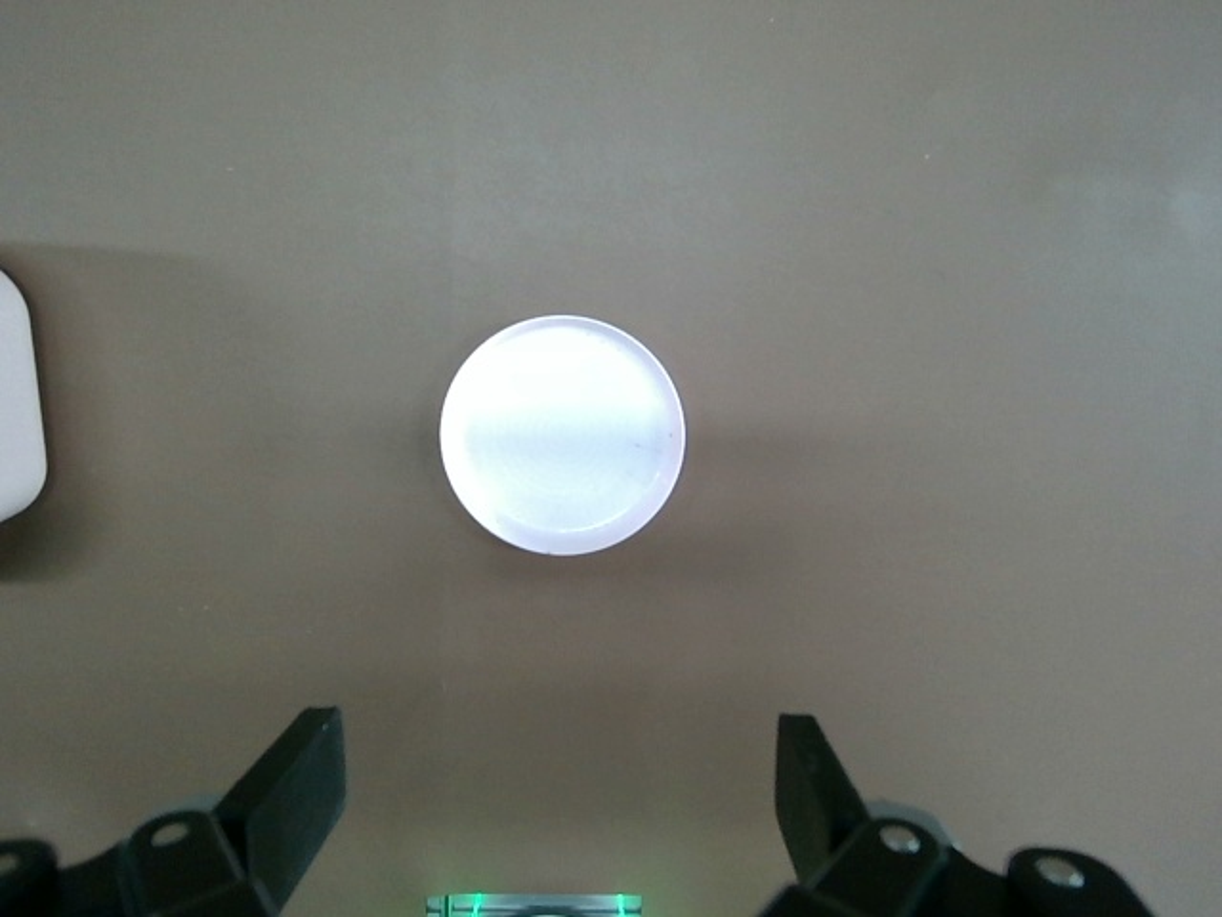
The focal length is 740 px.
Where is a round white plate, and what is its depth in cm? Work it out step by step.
Location: (562, 415)
Endpoints: (477, 349), (648, 521)
Size in the image = √((648 - 477)² + (521 - 349)²) = 243 px
Actual size ≈ 18.6 cm
Distance = focal length · actual size / size in the image = 740 · 18.6 / 243 = 56.6 cm
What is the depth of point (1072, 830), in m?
0.682
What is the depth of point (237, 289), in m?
0.545
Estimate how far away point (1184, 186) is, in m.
0.558
